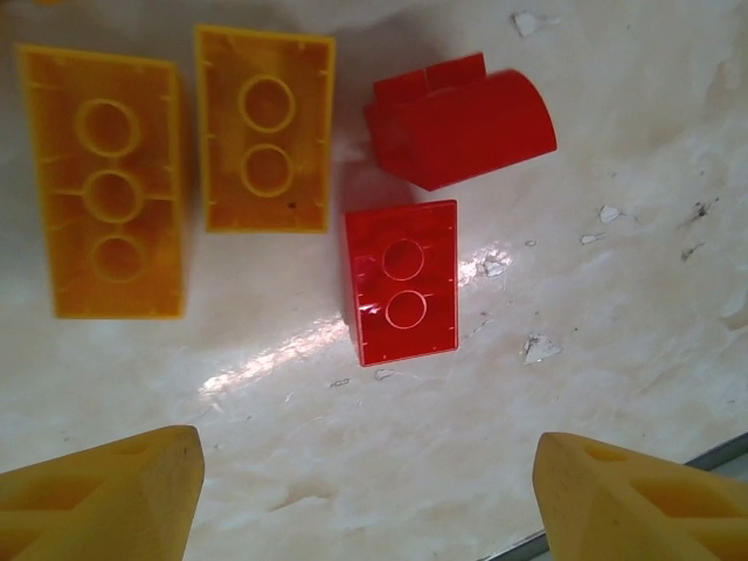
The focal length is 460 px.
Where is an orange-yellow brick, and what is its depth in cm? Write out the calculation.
Position in the image: (265, 84)
Edges: (263, 230), (265, 32)
Apparent size = sqrt((265 - 263)^2 + (230 - 32)^2) = 198 px
True size: about 4.6 cm
Depth = focal length * true size / apparent size = 460 * 4.6 / 198 = 10.7 cm
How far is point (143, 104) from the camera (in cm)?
10.6
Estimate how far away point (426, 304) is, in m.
0.14
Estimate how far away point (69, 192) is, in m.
0.11
